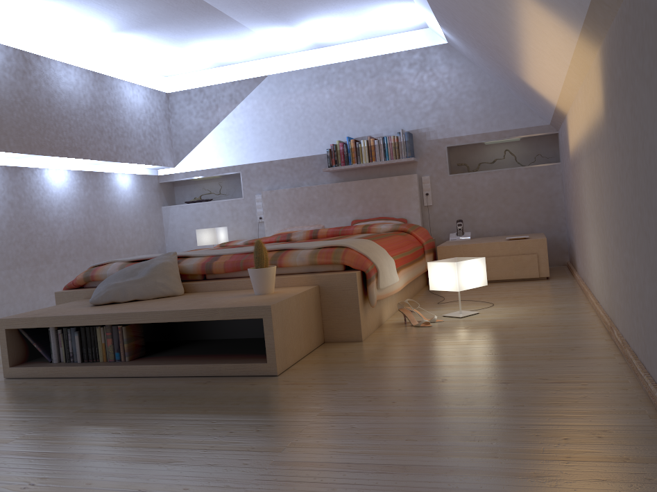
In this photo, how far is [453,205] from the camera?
596 centimetres

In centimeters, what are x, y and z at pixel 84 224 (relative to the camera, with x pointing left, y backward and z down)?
(227, -571, -20)

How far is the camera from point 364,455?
168cm

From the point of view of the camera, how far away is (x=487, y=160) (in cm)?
613

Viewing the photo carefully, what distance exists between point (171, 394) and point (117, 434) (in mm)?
449

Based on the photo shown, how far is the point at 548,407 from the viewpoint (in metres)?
1.92

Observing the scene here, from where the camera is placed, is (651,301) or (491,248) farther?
(491,248)

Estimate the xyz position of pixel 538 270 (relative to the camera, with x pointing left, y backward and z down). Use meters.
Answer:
(-1.65, -4.87, 0.19)

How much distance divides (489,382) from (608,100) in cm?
119

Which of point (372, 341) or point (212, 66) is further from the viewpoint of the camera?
point (212, 66)

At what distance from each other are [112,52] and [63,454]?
468 centimetres

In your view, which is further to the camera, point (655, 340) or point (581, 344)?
point (581, 344)

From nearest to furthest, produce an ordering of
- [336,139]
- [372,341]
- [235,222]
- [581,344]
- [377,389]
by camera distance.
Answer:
[377,389]
[581,344]
[372,341]
[336,139]
[235,222]

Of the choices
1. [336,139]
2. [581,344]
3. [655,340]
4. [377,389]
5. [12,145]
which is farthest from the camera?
[336,139]

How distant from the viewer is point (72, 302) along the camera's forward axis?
3.54 metres

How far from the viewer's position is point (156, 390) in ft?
8.46

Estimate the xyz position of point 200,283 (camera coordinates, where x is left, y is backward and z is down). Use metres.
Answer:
(0.72, -3.44, 0.21)

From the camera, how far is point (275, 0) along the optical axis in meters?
4.78

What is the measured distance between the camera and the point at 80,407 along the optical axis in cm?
242

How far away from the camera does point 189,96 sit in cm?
674

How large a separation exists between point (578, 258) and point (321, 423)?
319cm

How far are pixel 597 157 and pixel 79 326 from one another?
8.66 ft

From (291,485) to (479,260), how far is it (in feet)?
7.73
